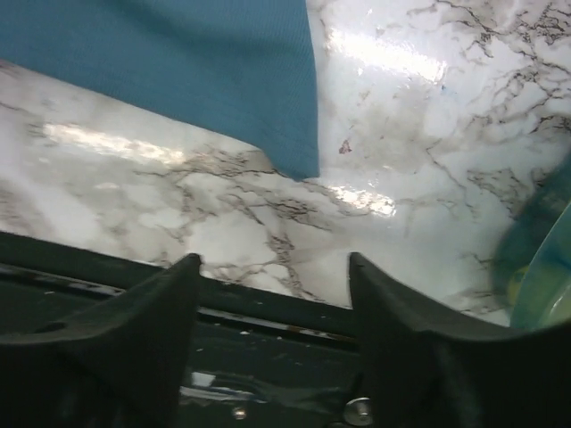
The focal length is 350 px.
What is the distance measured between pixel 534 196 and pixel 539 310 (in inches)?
3.76

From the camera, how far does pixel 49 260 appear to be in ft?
0.754

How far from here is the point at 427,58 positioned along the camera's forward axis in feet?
0.631

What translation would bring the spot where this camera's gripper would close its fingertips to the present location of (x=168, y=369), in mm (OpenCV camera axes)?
(-30, 27, -43)

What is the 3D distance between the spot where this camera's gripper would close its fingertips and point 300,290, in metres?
0.101

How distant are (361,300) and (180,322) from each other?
0.203 ft

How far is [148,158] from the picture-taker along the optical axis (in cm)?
20.7

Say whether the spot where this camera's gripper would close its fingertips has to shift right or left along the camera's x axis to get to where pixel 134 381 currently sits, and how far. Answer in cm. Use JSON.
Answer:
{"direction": "left", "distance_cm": 3.1}

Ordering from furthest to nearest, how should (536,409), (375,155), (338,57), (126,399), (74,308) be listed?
(74,308)
(375,155)
(338,57)
(126,399)
(536,409)

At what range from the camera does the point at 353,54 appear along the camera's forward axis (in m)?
0.190

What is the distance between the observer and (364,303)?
11.7 centimetres

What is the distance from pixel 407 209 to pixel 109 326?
191mm

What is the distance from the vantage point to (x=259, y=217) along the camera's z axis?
223mm

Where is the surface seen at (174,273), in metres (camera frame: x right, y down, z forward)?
(-0.038, 0.019, 0.118)

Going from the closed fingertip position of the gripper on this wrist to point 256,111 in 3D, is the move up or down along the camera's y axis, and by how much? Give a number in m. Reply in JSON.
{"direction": "up", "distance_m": 0.078}

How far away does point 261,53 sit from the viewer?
17.6 centimetres

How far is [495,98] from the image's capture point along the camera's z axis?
20.1 cm

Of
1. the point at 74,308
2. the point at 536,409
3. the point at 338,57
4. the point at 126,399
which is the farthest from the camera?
the point at 74,308

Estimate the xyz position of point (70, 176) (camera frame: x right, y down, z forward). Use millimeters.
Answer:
(-131, -24, 209)

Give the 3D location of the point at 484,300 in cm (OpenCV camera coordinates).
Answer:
(14.3, 6.2, 25.3)

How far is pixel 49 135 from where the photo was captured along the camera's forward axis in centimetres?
20.0

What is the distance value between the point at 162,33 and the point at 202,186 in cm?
8.5

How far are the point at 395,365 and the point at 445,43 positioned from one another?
179mm

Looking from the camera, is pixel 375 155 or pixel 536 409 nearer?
pixel 536 409

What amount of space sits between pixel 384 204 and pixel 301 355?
131mm

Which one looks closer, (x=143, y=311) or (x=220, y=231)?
(x=143, y=311)

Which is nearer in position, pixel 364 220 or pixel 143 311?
pixel 143 311
